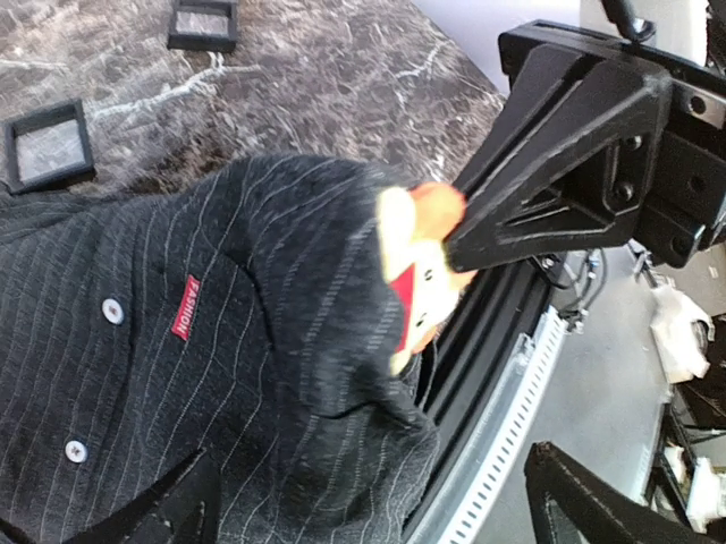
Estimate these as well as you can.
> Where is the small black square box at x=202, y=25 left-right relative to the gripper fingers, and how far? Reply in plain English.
Seen from the wrist camera, the small black square box at x=202, y=25 is offset from the fingertips by 16.8 cm left.
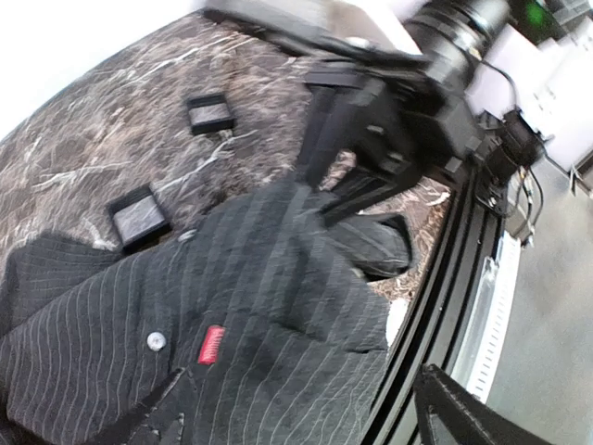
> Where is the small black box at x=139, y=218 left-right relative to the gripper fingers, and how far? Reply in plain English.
Seen from the wrist camera, the small black box at x=139, y=218 is offset from the fingertips by 19.7 cm left.
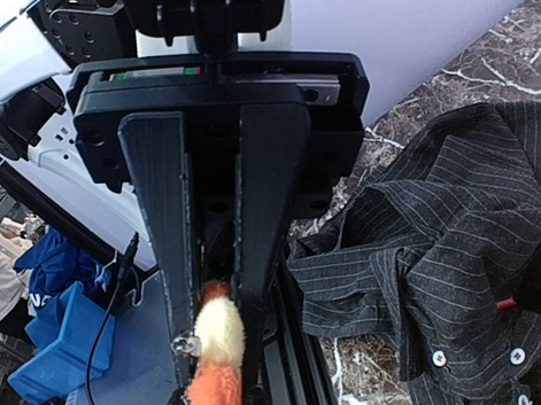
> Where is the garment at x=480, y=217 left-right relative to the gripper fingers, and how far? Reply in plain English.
Seen from the wrist camera, the garment at x=480, y=217 is offset from the fingertips by 15.5 cm right.
